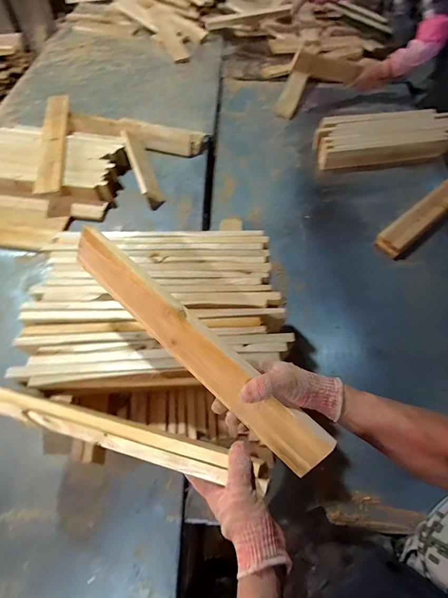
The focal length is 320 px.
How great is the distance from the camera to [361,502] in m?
0.69

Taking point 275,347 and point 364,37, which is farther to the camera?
point 364,37

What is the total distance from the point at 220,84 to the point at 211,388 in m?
1.62

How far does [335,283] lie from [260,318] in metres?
0.50

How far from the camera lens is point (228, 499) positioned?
405 mm

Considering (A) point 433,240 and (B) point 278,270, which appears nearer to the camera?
(B) point 278,270

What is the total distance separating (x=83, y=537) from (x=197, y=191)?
3.334ft

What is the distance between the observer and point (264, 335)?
2.043 ft

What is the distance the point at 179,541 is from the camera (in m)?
0.65

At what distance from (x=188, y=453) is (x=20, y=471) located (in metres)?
0.48

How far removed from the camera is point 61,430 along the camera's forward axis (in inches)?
19.92

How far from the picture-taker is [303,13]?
161.2 cm

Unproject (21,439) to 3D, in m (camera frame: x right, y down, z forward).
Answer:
(-0.450, 0.311, 0.722)

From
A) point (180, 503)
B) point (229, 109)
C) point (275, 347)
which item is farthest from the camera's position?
point (229, 109)

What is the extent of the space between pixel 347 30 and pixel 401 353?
6.067ft

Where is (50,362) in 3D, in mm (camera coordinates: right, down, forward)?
(-321, 118, 602)

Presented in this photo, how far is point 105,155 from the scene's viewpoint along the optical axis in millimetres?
1169

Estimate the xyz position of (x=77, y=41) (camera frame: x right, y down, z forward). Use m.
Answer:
(-0.860, -1.506, 1.902)

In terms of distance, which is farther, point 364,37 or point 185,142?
point 364,37

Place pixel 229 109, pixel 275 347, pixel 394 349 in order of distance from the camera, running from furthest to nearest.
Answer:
pixel 229 109
pixel 394 349
pixel 275 347

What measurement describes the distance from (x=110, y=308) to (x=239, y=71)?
1586 millimetres

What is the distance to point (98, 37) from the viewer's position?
1907 mm

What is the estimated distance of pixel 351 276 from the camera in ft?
3.37
